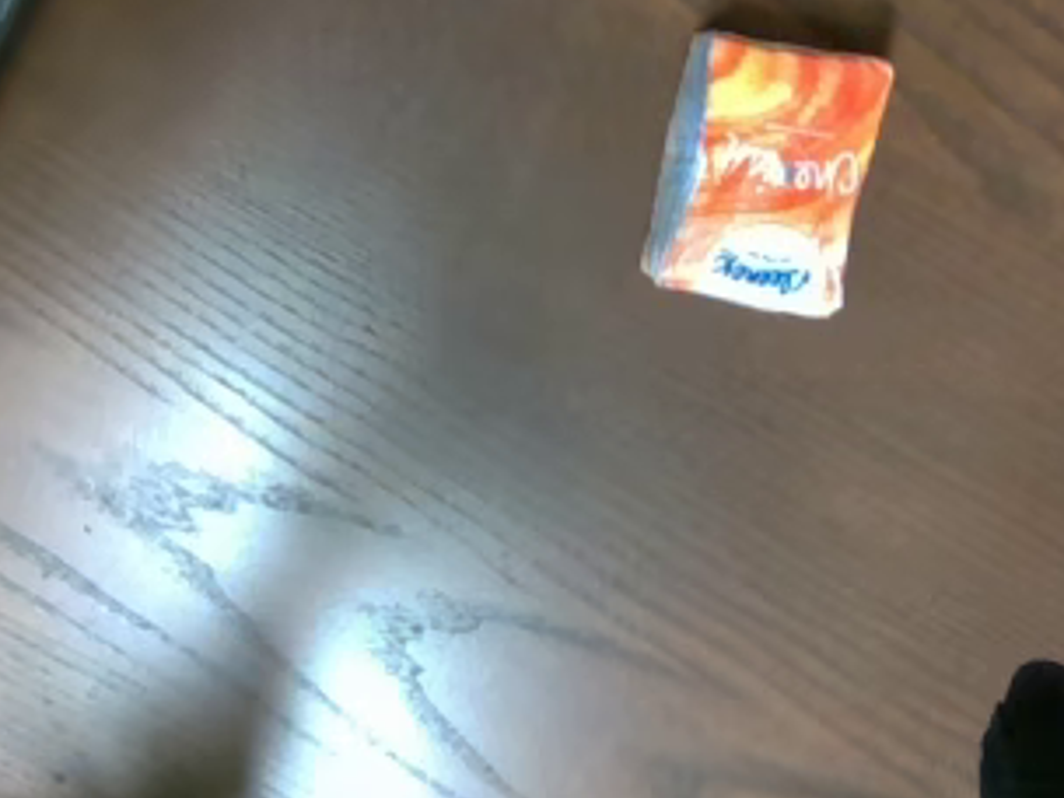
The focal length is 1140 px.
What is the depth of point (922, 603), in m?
0.374
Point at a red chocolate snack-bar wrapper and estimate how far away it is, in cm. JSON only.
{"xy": [782, 106], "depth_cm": 31.6}
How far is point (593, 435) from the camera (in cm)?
36.9
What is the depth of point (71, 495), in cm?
38.5
